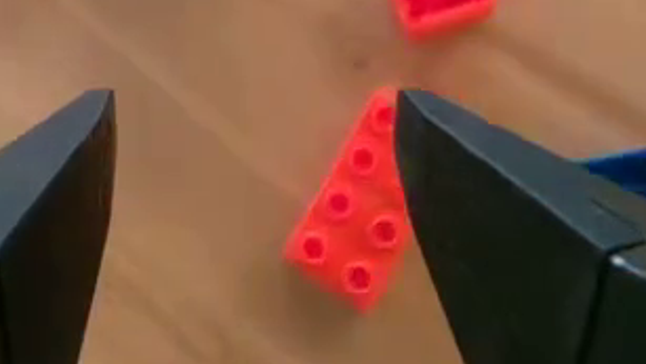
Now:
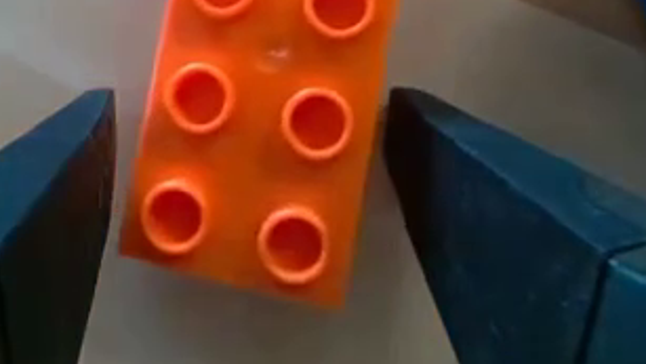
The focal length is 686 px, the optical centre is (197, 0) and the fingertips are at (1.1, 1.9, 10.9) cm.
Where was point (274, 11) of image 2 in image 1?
[379, 179]
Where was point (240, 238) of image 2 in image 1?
[337, 267]
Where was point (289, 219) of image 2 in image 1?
[359, 267]
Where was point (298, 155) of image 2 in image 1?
[372, 243]
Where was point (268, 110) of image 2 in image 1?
[365, 220]
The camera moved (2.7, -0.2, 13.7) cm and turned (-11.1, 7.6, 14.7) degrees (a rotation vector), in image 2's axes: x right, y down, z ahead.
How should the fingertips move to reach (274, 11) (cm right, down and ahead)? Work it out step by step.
Match in image 1: (379, 179)
Lens distortion: small, but the shift is too small to rely on once the turn is undone
Depth by eye ≈ 9.3 cm
Right of the camera = (x − centre x) × depth / focal length = (274 − 197) × 9.3 / 686 = 1.0 cm
Down from the camera = (y − centre y) × depth / focal length = (11 − 0) × 9.3 / 686 = 0.1 cm
Offset = (right, down, depth) − fingertips = (1.0, 0.1, 9.3) − (1.1, 1.9, 10.9) = (-0.1, -1.8, -1.6) cm
Between the fingers? no
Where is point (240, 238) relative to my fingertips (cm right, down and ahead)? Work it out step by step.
Match in image 1: (337, 267)
Lens distortion: small
Corrected for the turn = (337, 267) rotated by (11.1, -7.6, -14.7) degrees = (283, 91)
Shift in y = 91 − 238 = -147 px
Pixels from centre = 91 − 0 = 91 px
Depth = (focal length × move down − pixels from centre × move ahead) / shift = (686 × (-0.2) − 91 × 13.7) / (-147) = (-137.2 − 1246.7) / (-147) = -1383.9 / (-147) = 9.4 cm
Right of the camera = (x − centre x) × depth / focal length = (240 − 197) × 9.4 / 686 = 0.6 cm
Down from the camera = (y − centre y) × depth / focal length = (238 − 0) × 9.4 / 686 = 3.3 cm
Offset = (right, down, depth) − fingertips = (0.6, 3.3, 9.4) − (1.1, 1.9, 10.9) = (-0.5, 1.4, -1.5) cm
Between the fingers? yes
